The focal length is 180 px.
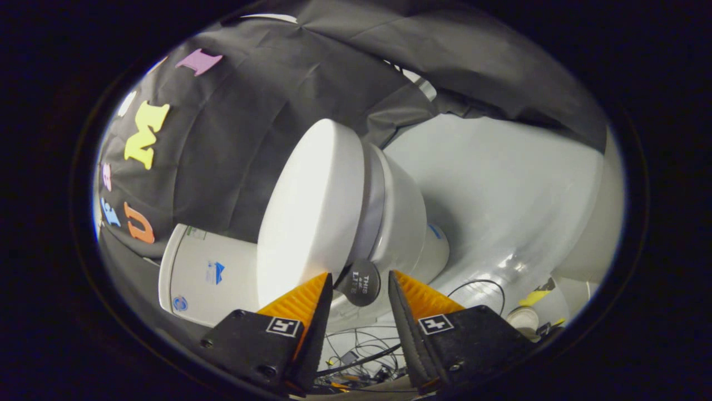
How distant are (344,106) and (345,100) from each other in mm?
39

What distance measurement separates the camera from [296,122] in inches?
31.26

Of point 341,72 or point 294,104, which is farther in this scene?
point 294,104

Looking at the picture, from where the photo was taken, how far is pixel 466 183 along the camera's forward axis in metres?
0.475

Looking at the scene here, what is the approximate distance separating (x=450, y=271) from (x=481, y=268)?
0.092m

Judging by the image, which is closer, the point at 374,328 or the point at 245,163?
the point at 374,328

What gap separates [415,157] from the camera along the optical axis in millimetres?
668

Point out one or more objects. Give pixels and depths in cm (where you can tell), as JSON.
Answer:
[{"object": "toilet lid", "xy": [308, 205]}, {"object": "pale glossy floor", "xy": [500, 195], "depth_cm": 37.8}, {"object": "white cylindrical tank", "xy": [203, 275]}, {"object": "black cloth wall", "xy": [234, 144], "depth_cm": 68.7}, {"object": "bowl", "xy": [403, 216]}]

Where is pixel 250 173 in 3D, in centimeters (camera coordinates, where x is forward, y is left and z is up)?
(82.3, 59.6, 18.1)

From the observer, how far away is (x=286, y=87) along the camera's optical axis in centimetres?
62.0

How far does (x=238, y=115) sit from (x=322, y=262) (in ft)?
2.989

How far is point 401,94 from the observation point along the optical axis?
0.702 metres

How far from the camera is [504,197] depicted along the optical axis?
1.203 feet

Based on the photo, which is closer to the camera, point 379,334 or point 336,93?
point 379,334

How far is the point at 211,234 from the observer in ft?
1.353

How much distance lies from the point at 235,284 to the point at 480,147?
0.867 metres

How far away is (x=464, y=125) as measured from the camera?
53.4cm

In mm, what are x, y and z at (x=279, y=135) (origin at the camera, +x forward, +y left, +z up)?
(793, 419, 396)
